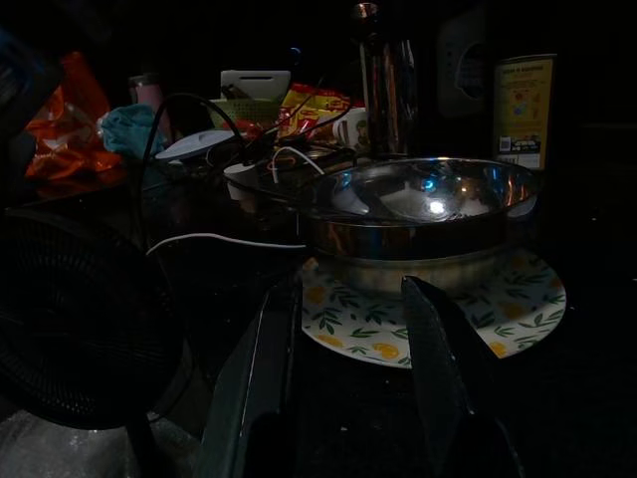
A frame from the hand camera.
From where the camera stands, is point 425,406 or point 495,79 closer?

Closer: point 425,406

From where the camera stands, is point 308,109 or point 376,150 closer?

Closer: point 376,150

From where the camera stands, is point 356,171 or point 6,310 closer?

Closer: point 356,171

How long would a straight line from point 309,292 to point 376,150 be? (in millimetres) No need to be exact.

314 mm or so.

distance camera point 309,292
(in millimetres) No need to be exact.

Approximately 298 mm.

How much distance lies between point 6,310 and point 308,109, point to point? (in millimetres) No need to be exact.

Somewhere around 618 mm.

